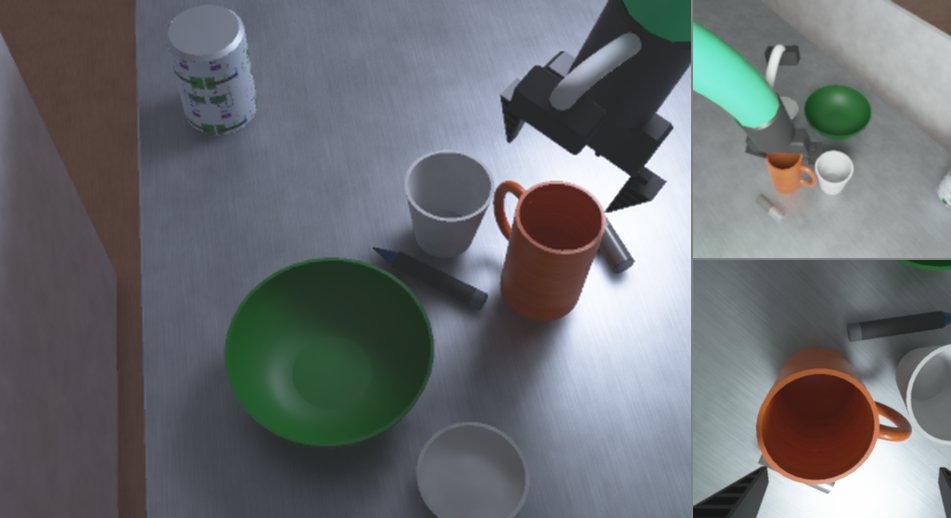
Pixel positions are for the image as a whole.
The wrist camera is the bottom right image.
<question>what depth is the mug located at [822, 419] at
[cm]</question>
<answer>29.1 cm, roughly.</answer>
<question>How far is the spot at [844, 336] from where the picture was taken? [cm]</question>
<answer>Approximately 27.6 cm.</answer>
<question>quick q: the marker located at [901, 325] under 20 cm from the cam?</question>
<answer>No</answer>
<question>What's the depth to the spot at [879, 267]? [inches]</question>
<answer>10.3 in, roughly.</answer>
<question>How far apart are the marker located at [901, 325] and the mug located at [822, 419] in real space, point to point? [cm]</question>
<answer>Best guess: 11.2 cm.</answer>
